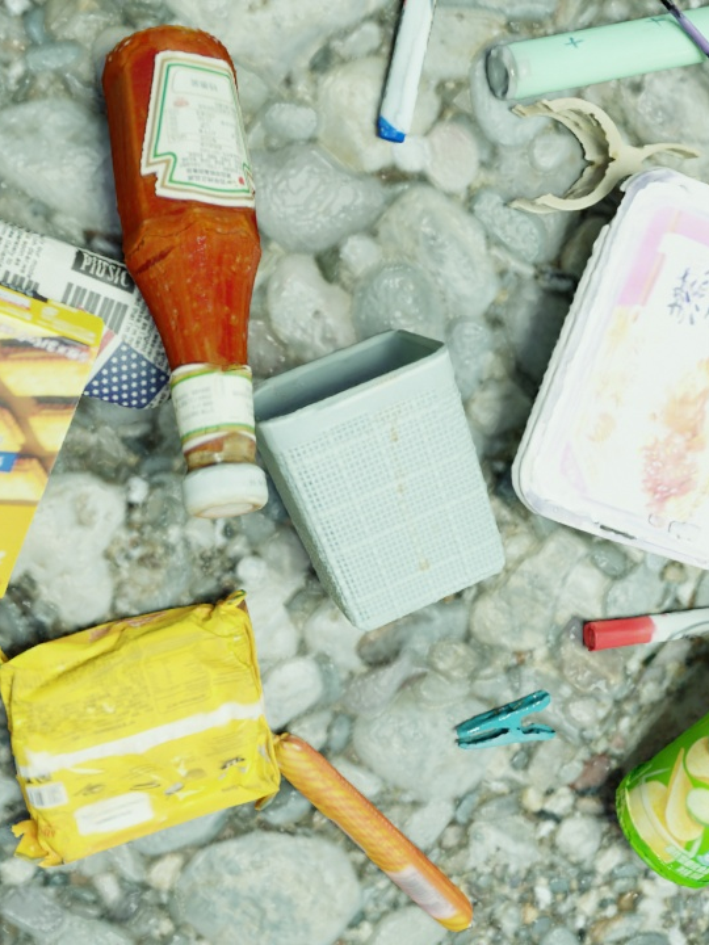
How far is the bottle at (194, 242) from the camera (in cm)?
50.6
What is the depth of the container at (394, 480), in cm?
56.3
